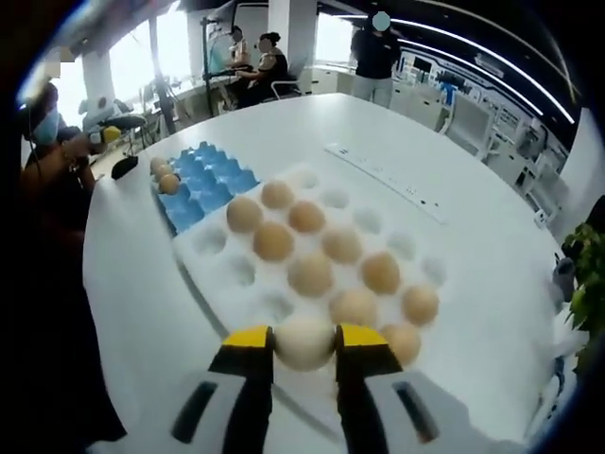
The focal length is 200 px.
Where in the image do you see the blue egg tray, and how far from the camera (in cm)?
(210,184), 27.8 cm

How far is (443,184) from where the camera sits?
0.369 metres

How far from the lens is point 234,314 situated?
0.159 m

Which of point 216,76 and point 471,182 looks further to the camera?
point 216,76

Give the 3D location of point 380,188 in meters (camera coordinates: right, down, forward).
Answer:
(0.132, -0.078, 0.330)

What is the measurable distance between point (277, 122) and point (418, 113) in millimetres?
2207

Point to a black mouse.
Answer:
[123,166]

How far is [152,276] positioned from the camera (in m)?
0.198

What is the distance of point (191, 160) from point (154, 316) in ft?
0.937

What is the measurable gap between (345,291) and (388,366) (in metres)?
0.108

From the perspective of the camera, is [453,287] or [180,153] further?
[180,153]

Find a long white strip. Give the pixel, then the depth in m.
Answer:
(383, 182), 0.344 m

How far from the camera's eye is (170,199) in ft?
0.821

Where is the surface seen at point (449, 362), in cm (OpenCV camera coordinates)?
(16.6, 15.0, 14.7)

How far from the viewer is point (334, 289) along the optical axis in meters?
0.175

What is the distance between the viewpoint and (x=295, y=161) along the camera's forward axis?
0.368 metres

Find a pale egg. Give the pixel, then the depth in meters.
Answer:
(304, 340), 0.090 meters

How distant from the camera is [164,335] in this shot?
15.6cm

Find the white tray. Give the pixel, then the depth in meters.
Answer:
(219, 270), 0.185 meters

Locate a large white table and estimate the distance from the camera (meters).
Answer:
(473, 236), 0.272 meters

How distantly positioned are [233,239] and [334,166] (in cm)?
24.5

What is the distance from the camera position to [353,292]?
6.46 inches

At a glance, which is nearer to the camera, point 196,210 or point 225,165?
point 196,210
